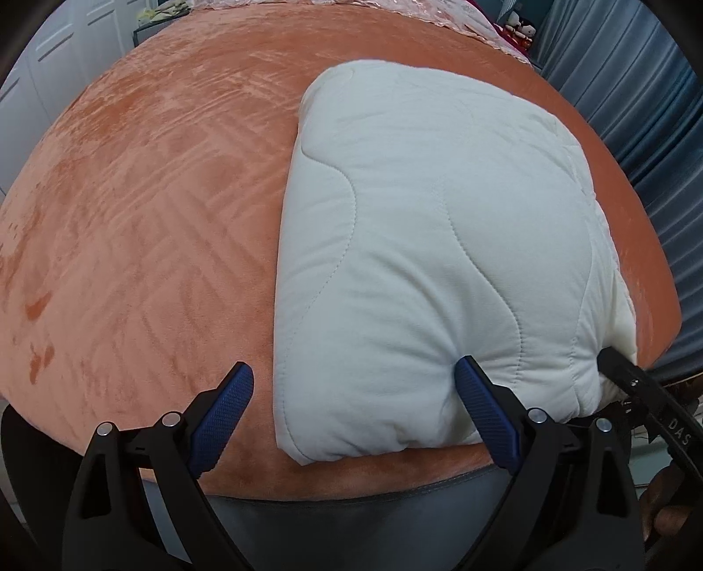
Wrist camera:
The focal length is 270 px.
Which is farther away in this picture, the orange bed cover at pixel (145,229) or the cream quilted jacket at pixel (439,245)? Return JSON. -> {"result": "orange bed cover"}
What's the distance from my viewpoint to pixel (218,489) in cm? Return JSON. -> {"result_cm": 12.3}
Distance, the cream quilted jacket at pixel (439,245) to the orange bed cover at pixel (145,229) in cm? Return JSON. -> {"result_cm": 22.6}
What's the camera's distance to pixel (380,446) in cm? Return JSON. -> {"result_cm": 11.0}
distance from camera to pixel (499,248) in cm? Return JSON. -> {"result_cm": 11.4}
